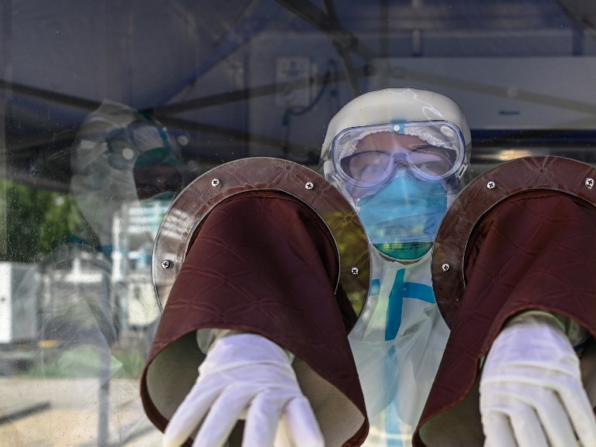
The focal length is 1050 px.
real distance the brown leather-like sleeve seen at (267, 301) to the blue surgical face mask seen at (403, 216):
28.6 centimeters
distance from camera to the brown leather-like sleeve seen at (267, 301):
104.2 centimeters
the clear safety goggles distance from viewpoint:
130.0 centimeters
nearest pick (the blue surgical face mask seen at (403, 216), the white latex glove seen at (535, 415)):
the white latex glove
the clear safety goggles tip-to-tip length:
16.4 centimeters
